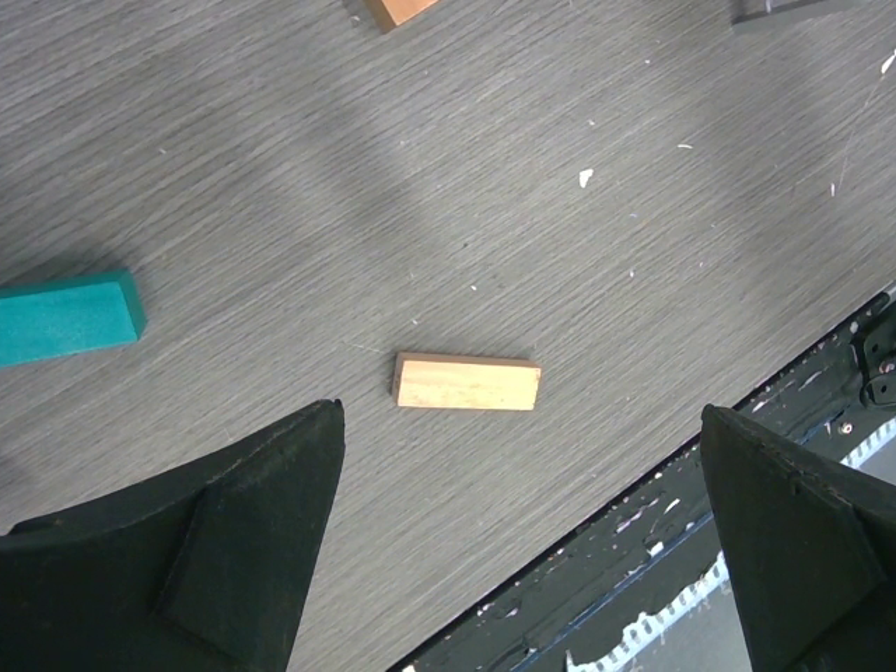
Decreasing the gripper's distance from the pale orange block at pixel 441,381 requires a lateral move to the left.
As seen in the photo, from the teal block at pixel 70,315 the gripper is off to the right.
